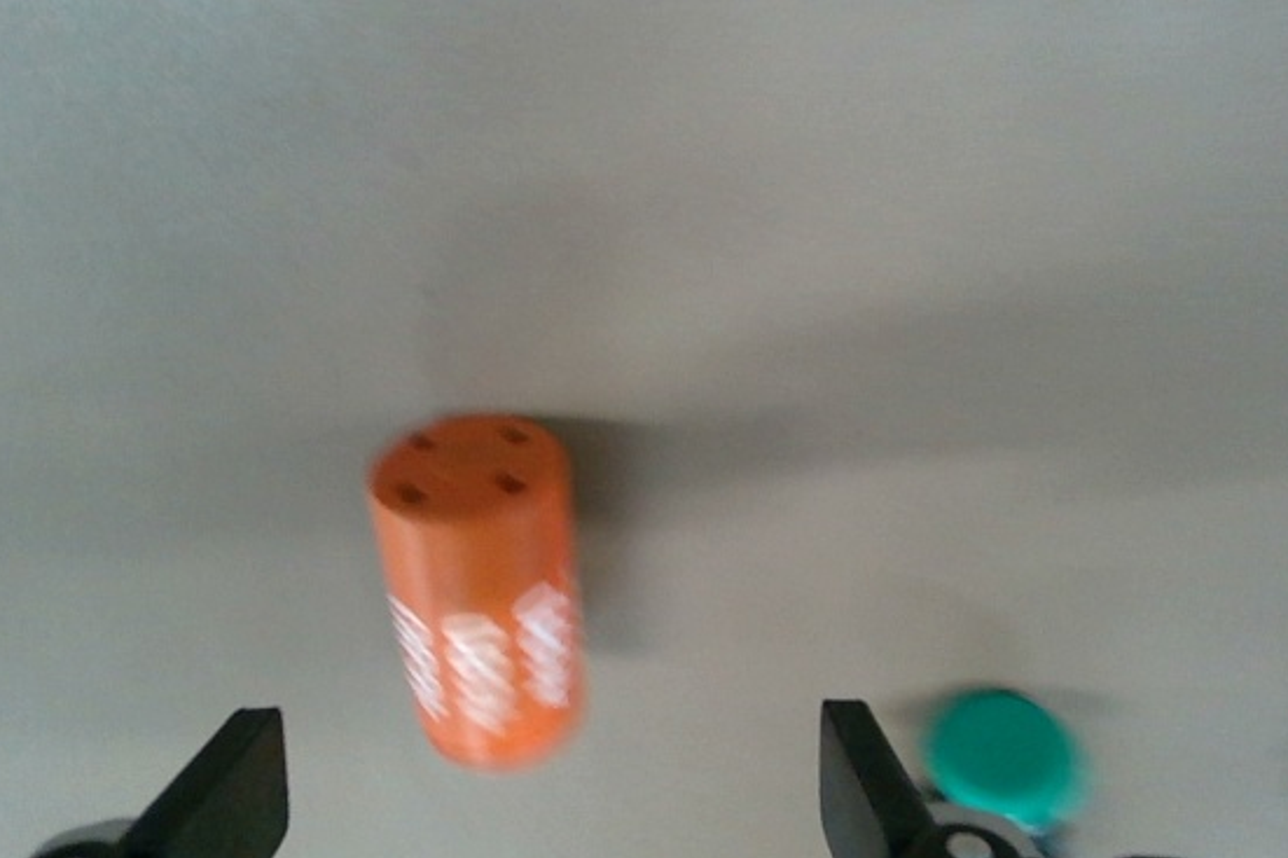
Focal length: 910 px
To grab the orange cylinder at pixel x=471, y=494 from the side while staying clear of the green-capped button at pixel x=999, y=756, approach from its left or right side, camera's view? Left.
To widen the gap between the green-capped button at pixel x=999, y=756 and the orange cylinder at pixel x=471, y=494, which way in the picture should the green-capped button at pixel x=999, y=756 be slid, left or right? Right.
Discarding the one that sits lower in the picture, which of the green-capped button at pixel x=999, y=756 or the orange cylinder at pixel x=471, y=494 is kept? The orange cylinder.
